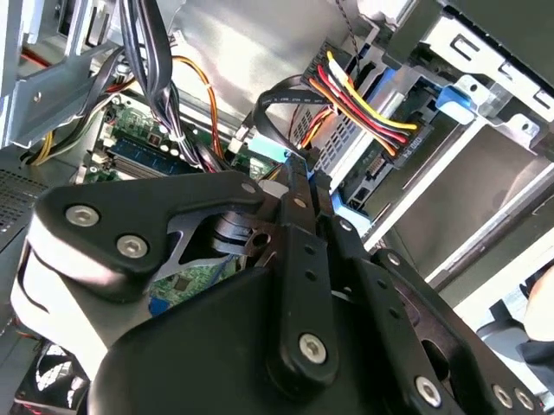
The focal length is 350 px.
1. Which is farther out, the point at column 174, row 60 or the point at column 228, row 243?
The point at column 174, row 60
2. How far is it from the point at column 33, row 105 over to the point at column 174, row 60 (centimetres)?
12.5 centimetres
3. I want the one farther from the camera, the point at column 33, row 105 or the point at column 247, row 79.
The point at column 247, row 79
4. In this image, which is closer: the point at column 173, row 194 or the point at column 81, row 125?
The point at column 173, row 194
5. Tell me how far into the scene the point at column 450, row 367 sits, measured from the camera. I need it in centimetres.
8.9 centimetres
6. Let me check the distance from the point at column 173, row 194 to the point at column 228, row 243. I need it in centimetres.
2.7 centimetres
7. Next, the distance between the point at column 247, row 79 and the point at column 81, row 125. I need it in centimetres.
14.7 centimetres
